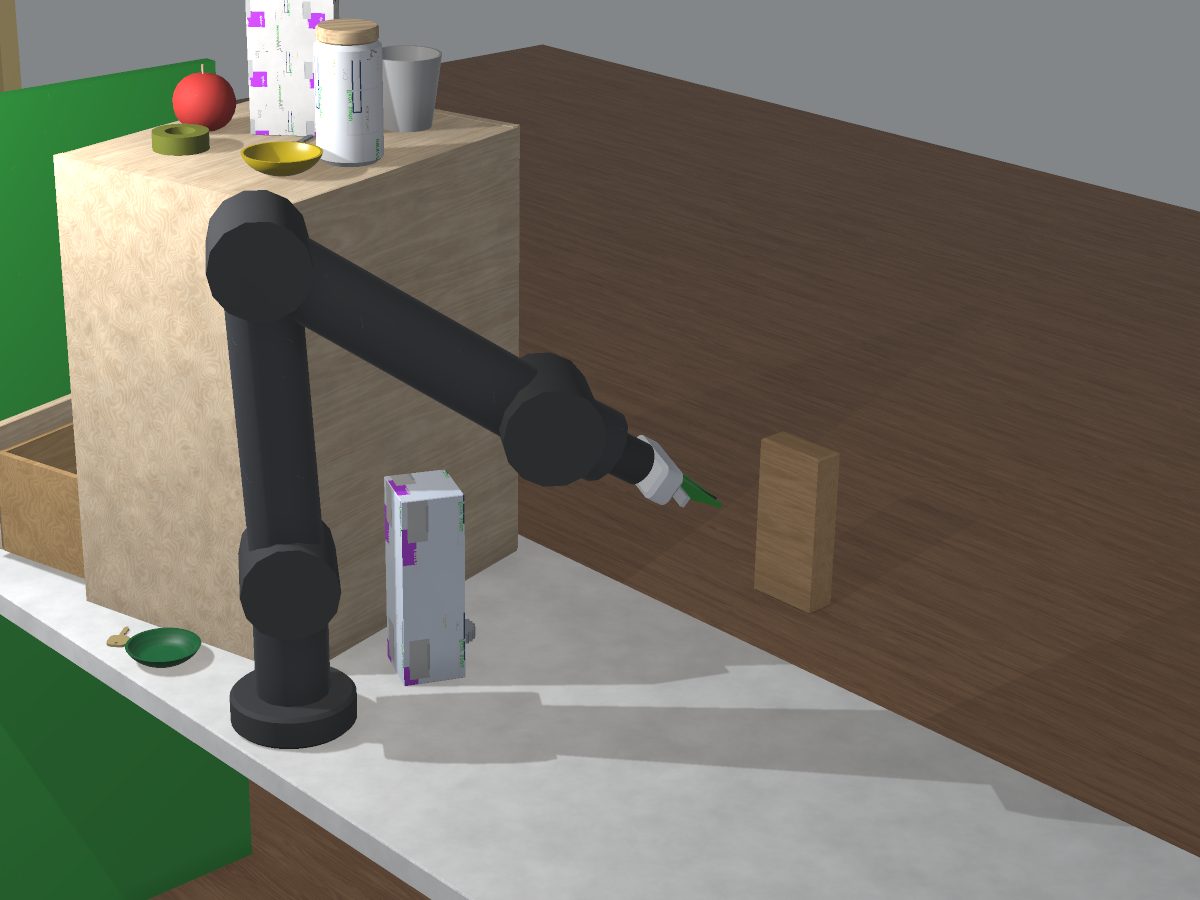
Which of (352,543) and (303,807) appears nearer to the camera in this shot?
(303,807)

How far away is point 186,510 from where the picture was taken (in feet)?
7.930

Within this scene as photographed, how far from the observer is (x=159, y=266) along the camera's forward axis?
2.325 meters

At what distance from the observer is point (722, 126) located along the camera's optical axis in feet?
24.903

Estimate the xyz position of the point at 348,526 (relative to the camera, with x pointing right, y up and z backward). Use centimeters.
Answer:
(-26.5, -8.1, -241.0)

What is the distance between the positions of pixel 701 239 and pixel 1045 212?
3.533ft

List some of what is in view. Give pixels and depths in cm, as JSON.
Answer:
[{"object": "cup", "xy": [409, 87], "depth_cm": 245.1}, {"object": "box", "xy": [425, 576], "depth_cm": 234.5}]

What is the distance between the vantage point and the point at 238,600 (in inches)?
95.09

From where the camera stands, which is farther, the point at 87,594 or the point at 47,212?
the point at 47,212

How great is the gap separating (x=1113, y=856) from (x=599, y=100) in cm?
602.0

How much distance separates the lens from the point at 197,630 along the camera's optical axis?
2467 mm

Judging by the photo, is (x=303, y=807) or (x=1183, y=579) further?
(x=1183, y=579)

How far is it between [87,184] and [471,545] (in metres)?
0.602

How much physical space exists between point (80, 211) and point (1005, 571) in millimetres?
2492

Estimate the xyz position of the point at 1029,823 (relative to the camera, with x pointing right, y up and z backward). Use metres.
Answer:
(0.405, -0.352, -2.156)

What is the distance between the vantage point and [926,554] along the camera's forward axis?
4487 millimetres

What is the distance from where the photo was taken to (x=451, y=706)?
7.699ft

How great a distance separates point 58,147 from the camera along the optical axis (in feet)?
9.399
